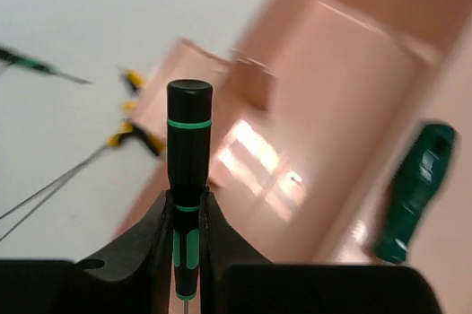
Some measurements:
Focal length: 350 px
Q1. Counting objects from the left edge of the photo, would the green screwdriver at 417,179 be counted before the precision screwdriver at 188,96?
A1. no

Q2. Scanning the image left to right, which of the precision screwdriver at 188,96 or the green screwdriver at 417,179 would the arm reach last?
A2. the green screwdriver

Q3. If the only one of the green screwdriver at 417,179 and the precision screwdriver at 188,96 left unmoved is the one nearest the lens, is the green screwdriver at 417,179 left unmoved?
A3. no

